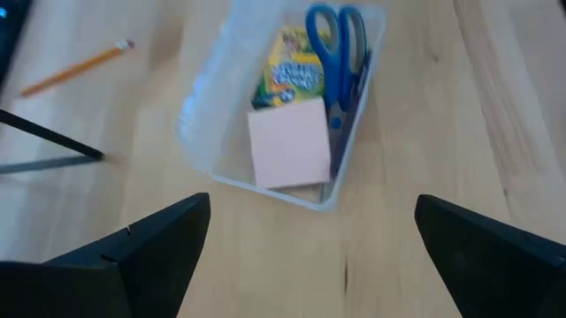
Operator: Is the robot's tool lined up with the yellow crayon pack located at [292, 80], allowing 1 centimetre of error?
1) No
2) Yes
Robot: 1) No
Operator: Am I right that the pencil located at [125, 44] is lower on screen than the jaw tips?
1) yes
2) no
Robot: 2) no
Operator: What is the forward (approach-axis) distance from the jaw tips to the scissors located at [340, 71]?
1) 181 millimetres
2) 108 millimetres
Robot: 1) 181 millimetres
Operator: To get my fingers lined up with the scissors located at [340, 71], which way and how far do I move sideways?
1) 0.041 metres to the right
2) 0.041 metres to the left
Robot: 1) 0.041 metres to the right
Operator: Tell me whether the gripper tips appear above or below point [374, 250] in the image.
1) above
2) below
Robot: 1) above
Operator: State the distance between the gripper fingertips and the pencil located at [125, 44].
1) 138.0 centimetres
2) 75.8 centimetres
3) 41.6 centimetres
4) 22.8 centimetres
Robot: 3) 41.6 centimetres
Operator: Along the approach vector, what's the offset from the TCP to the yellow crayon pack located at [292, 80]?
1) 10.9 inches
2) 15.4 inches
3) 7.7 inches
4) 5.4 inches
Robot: 3) 7.7 inches
